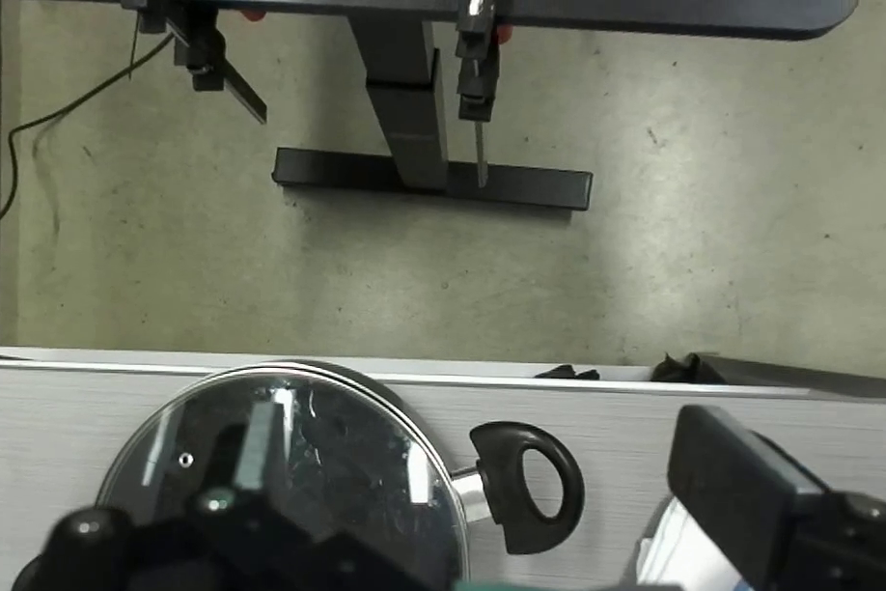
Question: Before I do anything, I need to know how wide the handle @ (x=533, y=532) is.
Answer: approximately 5.9 centimetres

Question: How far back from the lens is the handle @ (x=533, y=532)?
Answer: approximately 42.6 centimetres

